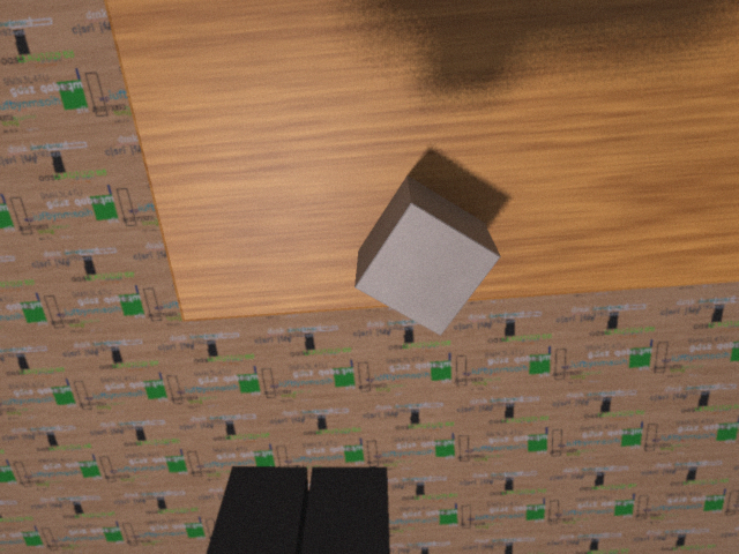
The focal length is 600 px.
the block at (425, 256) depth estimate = 0.2 metres
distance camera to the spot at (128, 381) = 1.4 metres
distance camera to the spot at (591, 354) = 1.3 metres
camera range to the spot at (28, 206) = 1.2 metres
